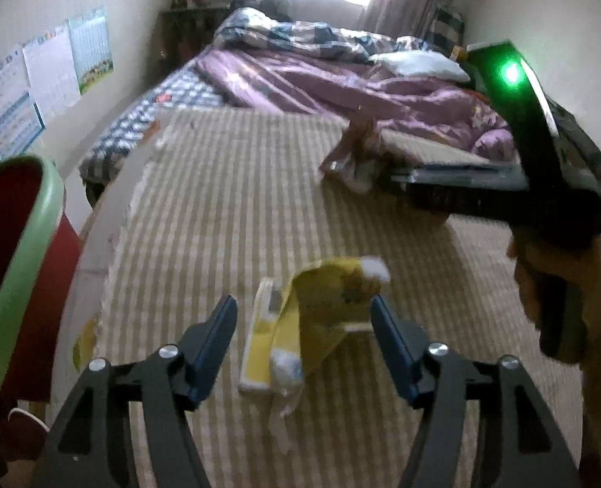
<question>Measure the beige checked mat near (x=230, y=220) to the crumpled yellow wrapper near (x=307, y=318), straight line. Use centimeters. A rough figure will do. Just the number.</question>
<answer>11</answer>
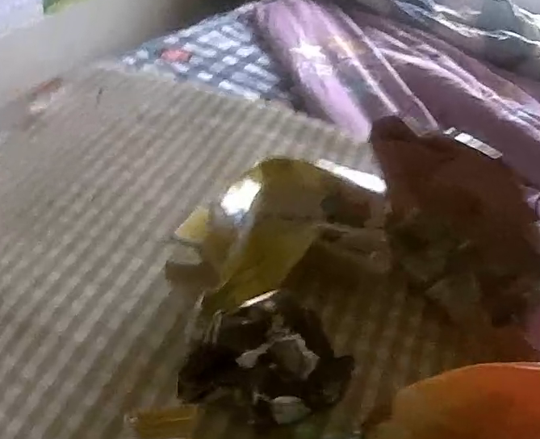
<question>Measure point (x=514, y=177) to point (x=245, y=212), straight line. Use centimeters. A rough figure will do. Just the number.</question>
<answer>12</answer>
